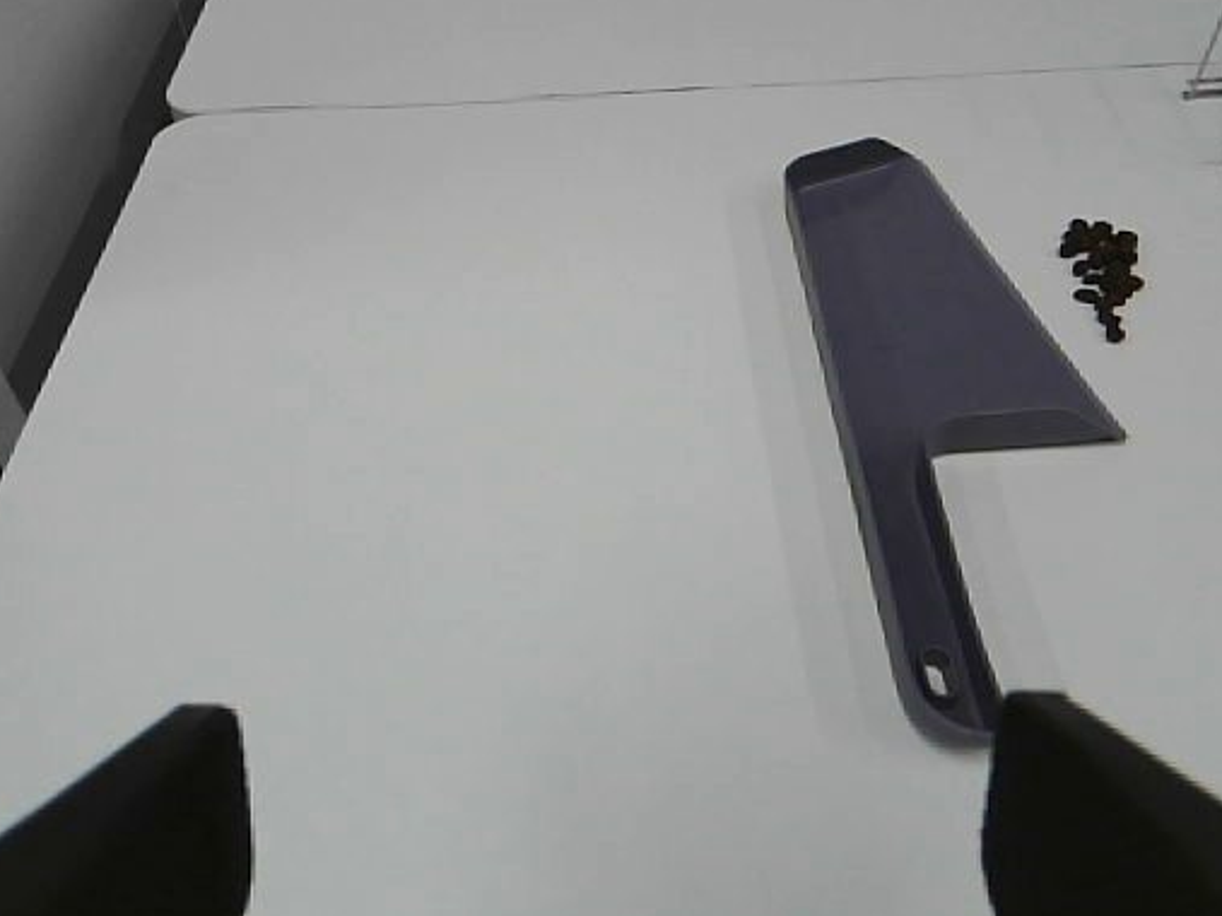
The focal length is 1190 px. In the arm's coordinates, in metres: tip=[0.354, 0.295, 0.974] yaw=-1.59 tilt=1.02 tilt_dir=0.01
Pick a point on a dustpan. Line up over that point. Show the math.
Dustpan: at (933, 377)
Going straight down, the gripper lands: below the image
Offset right in the image ≈ 0.130 m
Offset up in the image ≈ 0.291 m
Image right, in the arm's axes = (cos(yaw), sin(yaw)) = (cos(-1.59), sin(-1.59)) = (-0.019, -1.000)
Image up, in the arm's axes = (-sin(yaw), cos(yaw)) = (1.000, -0.019)
Move = offset right × image right + offset up × image up = 0.130 × (-0.019, -1.000) + 0.291 × (1.000, -0.019) = (0.289, -0.136) m
Target = tip + move = (0.354, 0.295) + (0.289, -0.136) = (0.643, 0.159) m
Distance to move = √(0.289² + (-0.136)²) = 0.319 m
Lined up before moving (within 0.02 m)? 0.319 ≥ 0.02, so no
